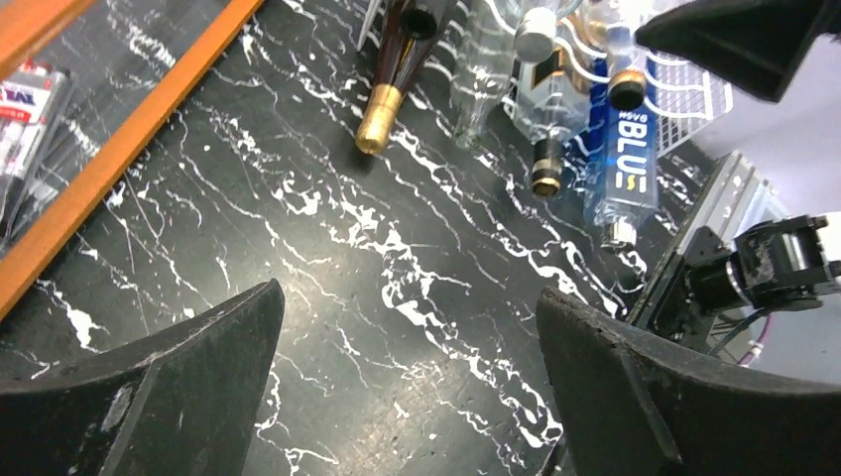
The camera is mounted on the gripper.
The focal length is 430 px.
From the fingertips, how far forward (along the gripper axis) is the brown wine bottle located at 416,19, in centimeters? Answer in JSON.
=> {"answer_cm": 24.5}
